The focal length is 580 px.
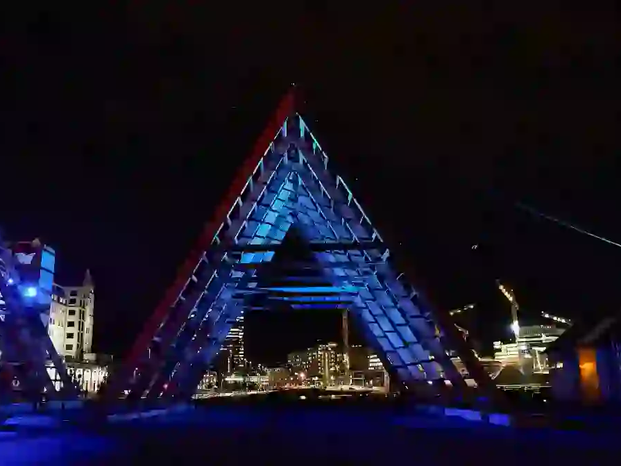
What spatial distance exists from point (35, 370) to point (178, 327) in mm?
5710

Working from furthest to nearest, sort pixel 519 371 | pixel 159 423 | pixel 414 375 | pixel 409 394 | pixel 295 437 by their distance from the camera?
pixel 519 371
pixel 409 394
pixel 414 375
pixel 159 423
pixel 295 437

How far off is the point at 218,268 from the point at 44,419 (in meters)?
8.16

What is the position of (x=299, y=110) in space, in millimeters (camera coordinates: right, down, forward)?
(-436, -4661, 21972)

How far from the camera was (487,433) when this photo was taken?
1533 cm

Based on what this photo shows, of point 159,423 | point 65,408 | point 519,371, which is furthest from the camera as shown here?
point 519,371

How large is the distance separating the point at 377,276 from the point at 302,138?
19.9 ft

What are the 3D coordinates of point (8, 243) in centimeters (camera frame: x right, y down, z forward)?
(-1551, 53, 2863)

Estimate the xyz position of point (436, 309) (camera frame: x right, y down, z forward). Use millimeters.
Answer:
(4340, 2650, 20316)

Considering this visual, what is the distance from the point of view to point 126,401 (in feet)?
67.1

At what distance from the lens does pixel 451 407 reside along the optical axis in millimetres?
24823

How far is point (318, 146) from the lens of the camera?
2221 centimetres

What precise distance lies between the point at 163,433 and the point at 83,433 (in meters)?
2.10

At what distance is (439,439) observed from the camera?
13857 millimetres

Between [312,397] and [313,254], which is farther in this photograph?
[312,397]

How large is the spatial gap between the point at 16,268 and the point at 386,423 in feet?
53.2

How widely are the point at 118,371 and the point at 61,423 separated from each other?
238 cm

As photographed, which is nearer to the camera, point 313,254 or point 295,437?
point 295,437

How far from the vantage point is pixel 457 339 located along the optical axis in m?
19.9

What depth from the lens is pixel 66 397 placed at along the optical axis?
23.8 m

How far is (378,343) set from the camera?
1192 inches

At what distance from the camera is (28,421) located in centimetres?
1814

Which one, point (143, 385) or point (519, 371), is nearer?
point (143, 385)
